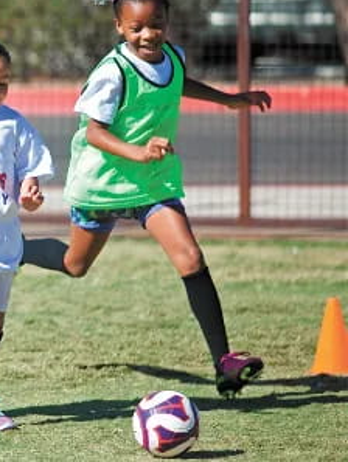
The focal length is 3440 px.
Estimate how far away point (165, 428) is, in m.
12.69
